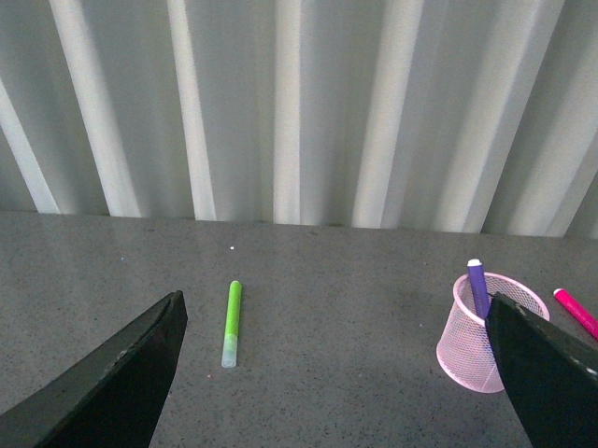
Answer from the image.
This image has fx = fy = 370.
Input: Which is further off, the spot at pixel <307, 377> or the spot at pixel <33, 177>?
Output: the spot at pixel <33, 177>
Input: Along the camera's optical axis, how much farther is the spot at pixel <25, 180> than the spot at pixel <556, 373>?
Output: approx. 566 mm
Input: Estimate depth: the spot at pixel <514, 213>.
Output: approx. 691 mm
